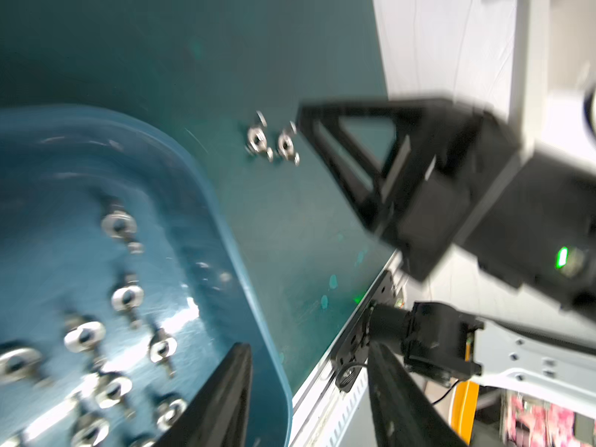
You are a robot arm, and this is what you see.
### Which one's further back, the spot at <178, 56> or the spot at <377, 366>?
spot at <178, 56>

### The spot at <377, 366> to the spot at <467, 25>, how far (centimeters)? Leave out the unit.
53.8

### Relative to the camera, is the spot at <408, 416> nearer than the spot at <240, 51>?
Yes.

